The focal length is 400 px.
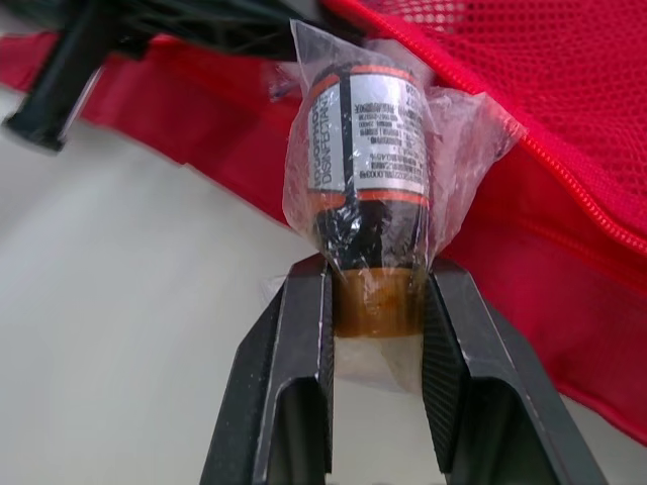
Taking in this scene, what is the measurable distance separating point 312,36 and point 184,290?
4.58 inches

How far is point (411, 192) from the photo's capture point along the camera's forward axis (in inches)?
3.21

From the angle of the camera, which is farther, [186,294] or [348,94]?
[186,294]

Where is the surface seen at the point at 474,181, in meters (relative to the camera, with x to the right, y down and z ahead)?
(0.037, -0.015, 0.096)

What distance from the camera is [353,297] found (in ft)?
0.262

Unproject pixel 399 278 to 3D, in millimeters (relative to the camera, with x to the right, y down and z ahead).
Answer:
(15, 7, 79)

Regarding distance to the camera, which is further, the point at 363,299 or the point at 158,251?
the point at 158,251

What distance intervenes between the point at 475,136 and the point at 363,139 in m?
0.032

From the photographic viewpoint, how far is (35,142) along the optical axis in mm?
131

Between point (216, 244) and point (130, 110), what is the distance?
92 mm

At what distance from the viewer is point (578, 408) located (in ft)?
0.389

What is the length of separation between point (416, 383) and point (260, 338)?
39mm

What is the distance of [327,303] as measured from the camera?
7.1cm

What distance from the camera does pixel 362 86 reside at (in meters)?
0.088

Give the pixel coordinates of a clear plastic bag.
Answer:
[365, 161]

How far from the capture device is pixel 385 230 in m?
0.079

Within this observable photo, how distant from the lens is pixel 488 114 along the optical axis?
0.098 metres

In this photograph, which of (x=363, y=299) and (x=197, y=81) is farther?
(x=197, y=81)
